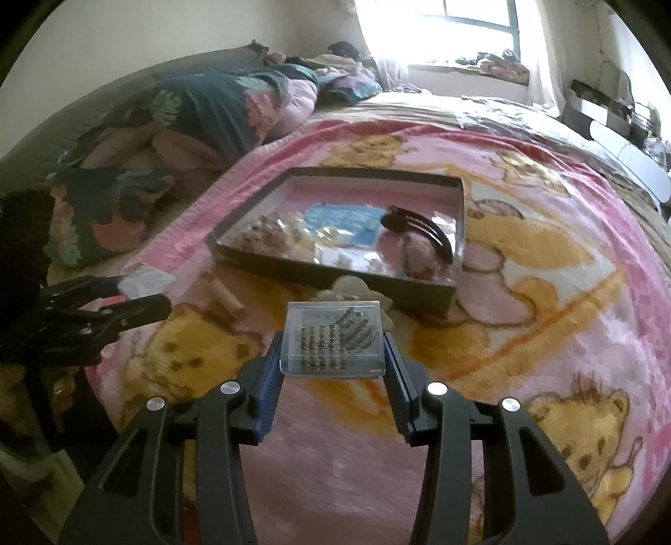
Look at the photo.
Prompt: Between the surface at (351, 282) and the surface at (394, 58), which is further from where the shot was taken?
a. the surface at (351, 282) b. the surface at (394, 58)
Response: b

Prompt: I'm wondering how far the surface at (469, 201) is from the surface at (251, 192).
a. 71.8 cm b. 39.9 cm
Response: b

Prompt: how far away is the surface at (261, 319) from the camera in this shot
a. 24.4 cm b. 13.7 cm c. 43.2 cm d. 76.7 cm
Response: a

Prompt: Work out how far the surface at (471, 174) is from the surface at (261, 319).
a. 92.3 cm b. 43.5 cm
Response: b

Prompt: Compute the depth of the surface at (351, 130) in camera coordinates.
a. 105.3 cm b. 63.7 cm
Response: b

